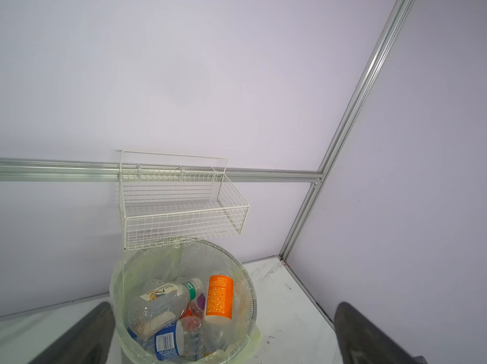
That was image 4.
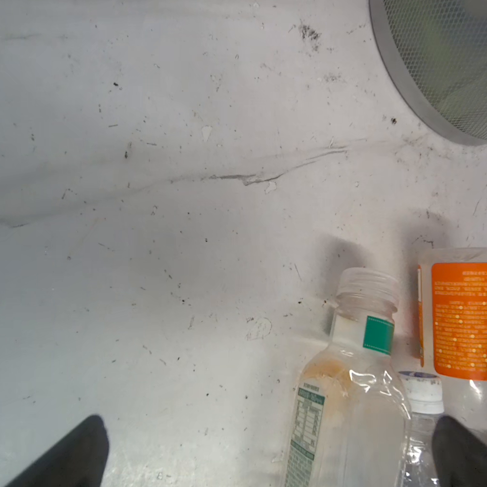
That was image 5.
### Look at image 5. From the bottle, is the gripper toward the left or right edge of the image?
Left.

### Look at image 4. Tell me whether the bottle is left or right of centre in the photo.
Left.

